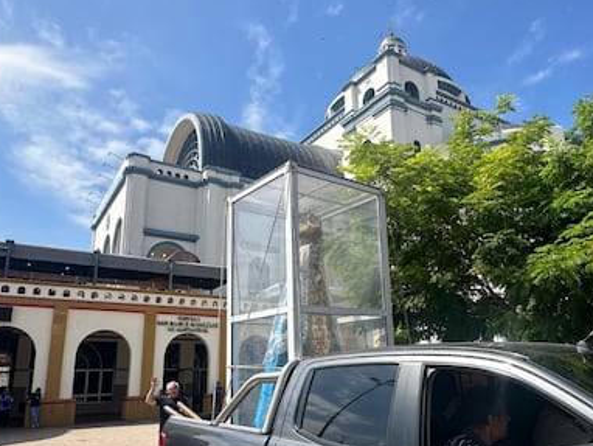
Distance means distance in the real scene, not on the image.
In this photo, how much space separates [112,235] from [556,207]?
131ft

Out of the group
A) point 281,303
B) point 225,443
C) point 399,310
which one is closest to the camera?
point 225,443

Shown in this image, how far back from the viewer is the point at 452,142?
11747mm

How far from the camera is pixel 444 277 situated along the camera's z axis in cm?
957

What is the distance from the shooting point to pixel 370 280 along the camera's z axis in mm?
8754

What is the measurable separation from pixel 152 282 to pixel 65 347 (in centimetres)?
850

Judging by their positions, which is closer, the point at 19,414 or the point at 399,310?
the point at 399,310

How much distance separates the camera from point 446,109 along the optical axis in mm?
44822

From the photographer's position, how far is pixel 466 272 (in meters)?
9.69

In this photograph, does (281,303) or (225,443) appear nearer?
(225,443)

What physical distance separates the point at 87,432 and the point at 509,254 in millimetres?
15658

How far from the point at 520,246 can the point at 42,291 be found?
1875cm

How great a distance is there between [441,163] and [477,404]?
8.52m

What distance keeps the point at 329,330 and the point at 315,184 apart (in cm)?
242

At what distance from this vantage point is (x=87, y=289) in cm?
2194

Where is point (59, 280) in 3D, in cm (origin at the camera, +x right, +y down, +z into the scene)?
(-1021, 259, 2322)

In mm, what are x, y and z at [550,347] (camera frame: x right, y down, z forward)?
(1345, 660, 2641)

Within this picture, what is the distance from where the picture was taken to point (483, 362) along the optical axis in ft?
7.56

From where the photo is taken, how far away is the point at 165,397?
8.04 metres

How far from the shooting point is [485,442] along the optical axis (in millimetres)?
2318

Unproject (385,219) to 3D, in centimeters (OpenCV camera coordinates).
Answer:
(159, -3, 913)

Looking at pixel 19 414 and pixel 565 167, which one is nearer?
pixel 565 167

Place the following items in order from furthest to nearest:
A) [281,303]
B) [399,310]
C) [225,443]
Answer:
[399,310], [281,303], [225,443]
